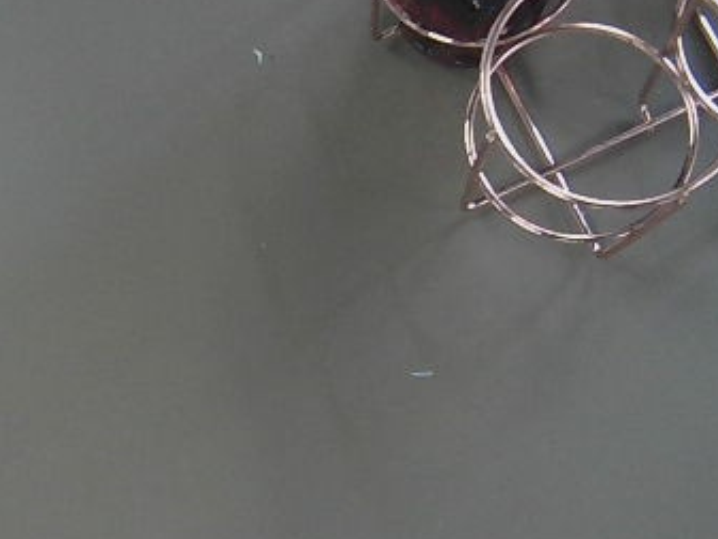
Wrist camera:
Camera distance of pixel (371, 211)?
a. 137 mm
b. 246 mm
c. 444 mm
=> c. 444 mm
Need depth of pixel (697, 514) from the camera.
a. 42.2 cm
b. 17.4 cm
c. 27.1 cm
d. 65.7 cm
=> a. 42.2 cm
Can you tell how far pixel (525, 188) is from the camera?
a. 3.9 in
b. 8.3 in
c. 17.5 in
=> c. 17.5 in
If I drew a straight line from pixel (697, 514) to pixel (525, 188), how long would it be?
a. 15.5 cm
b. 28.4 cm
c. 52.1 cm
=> a. 15.5 cm
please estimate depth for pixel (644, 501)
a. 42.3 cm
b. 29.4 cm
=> a. 42.3 cm
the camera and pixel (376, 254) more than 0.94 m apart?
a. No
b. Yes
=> a. No
